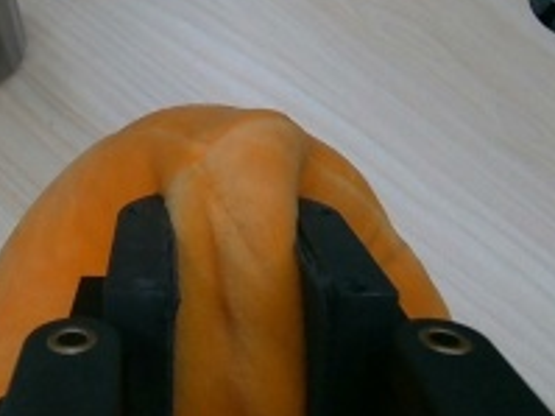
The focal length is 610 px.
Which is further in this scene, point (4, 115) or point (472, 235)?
point (472, 235)

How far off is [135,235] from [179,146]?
0.03 meters

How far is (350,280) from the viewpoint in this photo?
0.267ft

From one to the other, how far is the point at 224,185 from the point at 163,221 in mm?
11

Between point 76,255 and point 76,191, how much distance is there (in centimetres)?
2.2

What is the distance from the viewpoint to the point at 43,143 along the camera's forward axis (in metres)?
0.30

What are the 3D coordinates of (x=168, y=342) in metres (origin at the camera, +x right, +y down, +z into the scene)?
(-0.014, 0.017, 0.076)

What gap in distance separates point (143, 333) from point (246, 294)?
0.02m

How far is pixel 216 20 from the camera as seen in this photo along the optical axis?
33.8cm

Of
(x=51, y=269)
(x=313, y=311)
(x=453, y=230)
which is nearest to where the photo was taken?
(x=313, y=311)

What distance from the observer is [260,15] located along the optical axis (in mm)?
344

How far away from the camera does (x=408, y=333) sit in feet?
0.25

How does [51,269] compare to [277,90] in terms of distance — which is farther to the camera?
[277,90]

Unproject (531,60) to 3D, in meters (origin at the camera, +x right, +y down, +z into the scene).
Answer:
(0.138, -0.082, 0.365)

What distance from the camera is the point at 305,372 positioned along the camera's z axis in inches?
3.46

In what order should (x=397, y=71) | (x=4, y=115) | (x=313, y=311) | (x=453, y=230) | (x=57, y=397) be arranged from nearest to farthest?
(x=57, y=397) < (x=313, y=311) < (x=4, y=115) < (x=453, y=230) < (x=397, y=71)

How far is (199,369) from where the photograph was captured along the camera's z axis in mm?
84

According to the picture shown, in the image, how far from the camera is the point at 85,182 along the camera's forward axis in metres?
0.13

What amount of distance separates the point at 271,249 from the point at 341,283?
1.4 cm

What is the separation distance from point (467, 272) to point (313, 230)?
0.797 ft

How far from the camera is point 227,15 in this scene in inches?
13.41

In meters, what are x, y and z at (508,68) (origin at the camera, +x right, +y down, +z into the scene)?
(0.125, -0.077, 0.360)

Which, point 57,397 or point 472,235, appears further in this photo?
point 472,235
